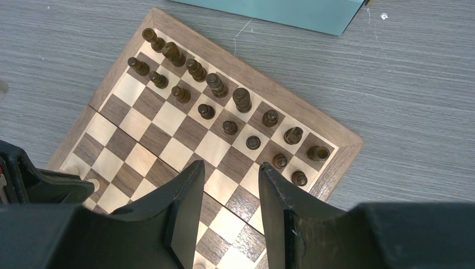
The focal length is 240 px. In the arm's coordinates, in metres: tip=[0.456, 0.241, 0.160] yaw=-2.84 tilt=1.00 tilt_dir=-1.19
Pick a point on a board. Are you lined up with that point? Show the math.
Board: pixel (139, 135)
Where the gripper would land if lowered vertically: (244, 167)
Offset right in the picture ~ -0.122 m
Offset up in the picture ~ 0.036 m
Picture right, in the arm's axes = (cos(yaw), sin(yaw)) = (cos(-2.84), sin(-2.84)) = (-0.955, -0.297)
Picture up, in the arm's axes = (-sin(yaw), cos(yaw)) = (0.297, -0.955)
Move = offset right * picture right + offset up * picture up = -0.122 * (-0.955, -0.297) + 0.036 * (0.297, -0.955) = (0.127, 0.002) m
Target = tip + move = (0.456, 0.241) + (0.127, 0.002) = (0.583, 0.243) m
Length of the move = sqrt(0.127**2 + 0.002**2) = 0.127 m
Lined up (within 0.02 m)? 0.127 >= 0.02, so no
